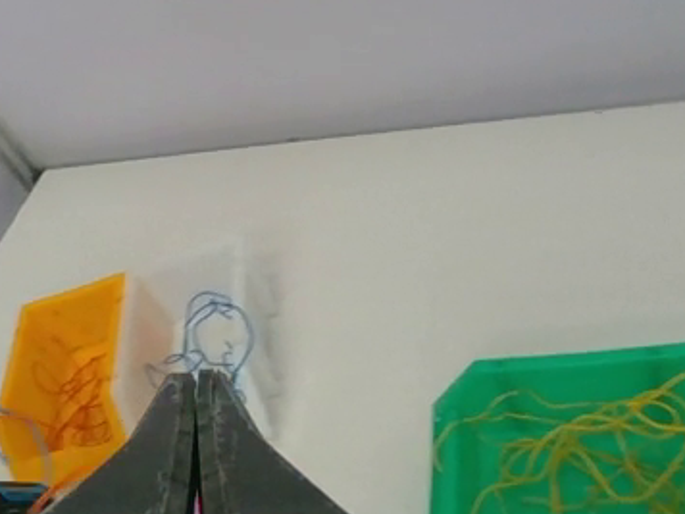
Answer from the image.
- farther item, the spot at pixel (464, 320) vs the spot at pixel (634, 83): The spot at pixel (634, 83).
- the spot at pixel (56, 191) depth (from camera): 41 inches.
- direct distance the spot at pixel (464, 320)–the spot at pixel (443, 497): 7 inches.
